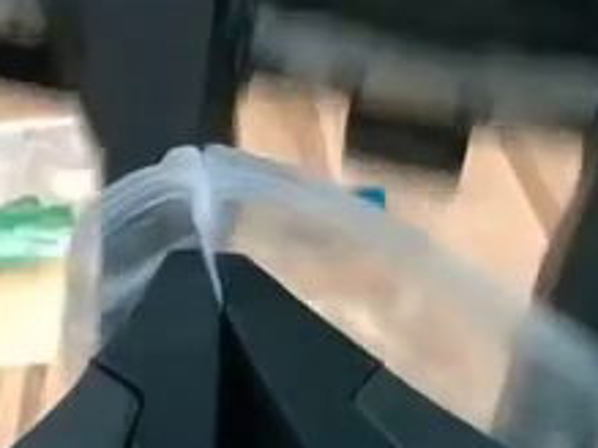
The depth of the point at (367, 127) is 16 centimeters.
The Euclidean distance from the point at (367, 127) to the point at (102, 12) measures 6 centimeters.
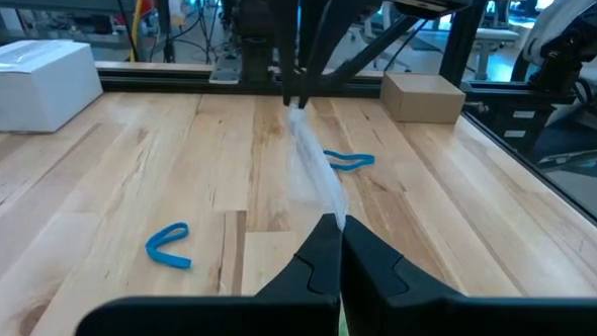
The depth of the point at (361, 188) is 37 centimeters.
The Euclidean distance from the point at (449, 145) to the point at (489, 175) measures 8 centimeters.
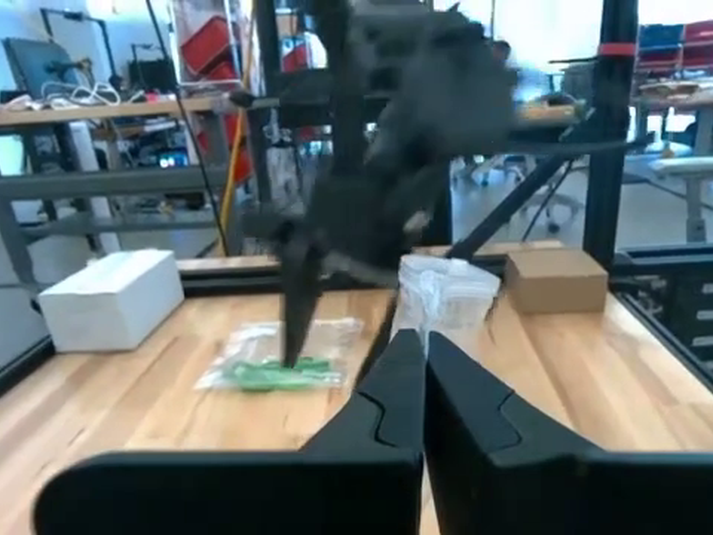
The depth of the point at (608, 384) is 46 centimeters.
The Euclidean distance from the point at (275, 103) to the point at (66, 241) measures 296 centimeters.
